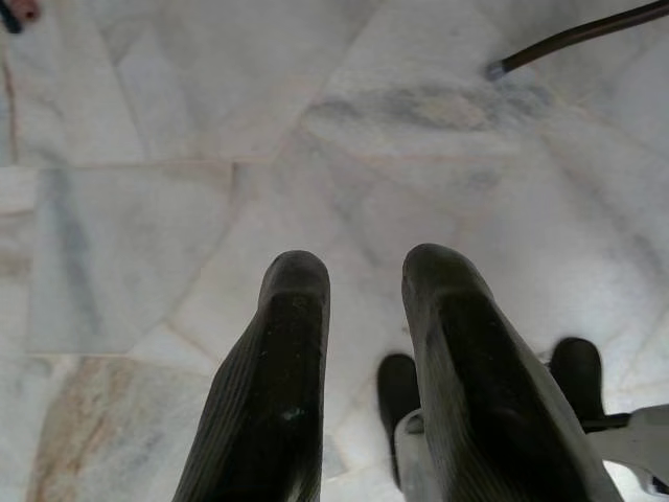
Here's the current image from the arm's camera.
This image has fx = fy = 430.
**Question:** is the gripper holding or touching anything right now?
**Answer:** no, there's nothing between the two fingers and they don't seem to be touching anything.

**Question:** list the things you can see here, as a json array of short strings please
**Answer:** ["two dark gripper fingers", "marble-look tiled floor", "thin brown rod or tube with a light tip", "dark shoe-like shapes", "whitish object at the lower right", "small dark and skin-toned thing at the top left corner"]

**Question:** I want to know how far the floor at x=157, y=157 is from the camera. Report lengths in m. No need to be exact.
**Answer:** 0.71

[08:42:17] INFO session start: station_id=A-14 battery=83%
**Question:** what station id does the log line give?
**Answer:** A-14

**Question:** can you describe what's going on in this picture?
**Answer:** two dark, ribbed gripper fingers point out over a pale, marble-look tiled floor with grey and brownish veining. a pair of dark shoe-like shapes shows near the lower right, with something whitish beside them. a thin brown rod or tube with a light tip comes in from the top right, and a bit of something dark and skin-toned peeks in at the top left.

